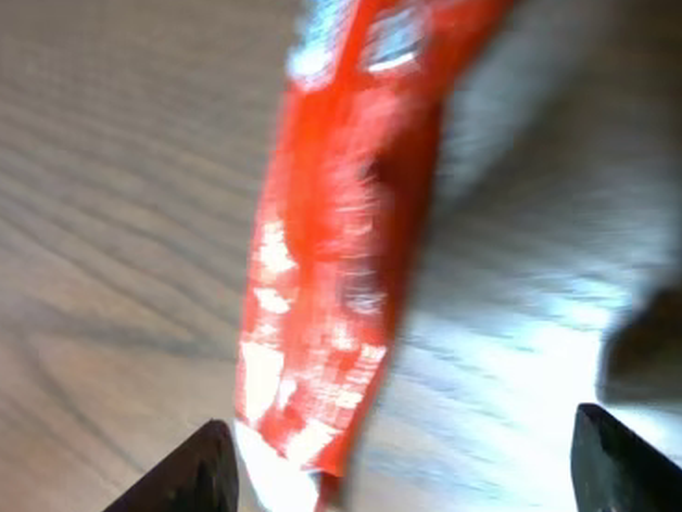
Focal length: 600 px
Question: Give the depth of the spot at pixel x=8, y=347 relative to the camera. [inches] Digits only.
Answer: 8.6

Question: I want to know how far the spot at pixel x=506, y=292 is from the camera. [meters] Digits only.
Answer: 0.101

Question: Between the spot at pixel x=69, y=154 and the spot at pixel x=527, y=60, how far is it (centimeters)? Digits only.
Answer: 11.6

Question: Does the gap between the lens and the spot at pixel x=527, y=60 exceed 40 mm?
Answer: yes

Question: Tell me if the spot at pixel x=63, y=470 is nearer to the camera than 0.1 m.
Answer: no

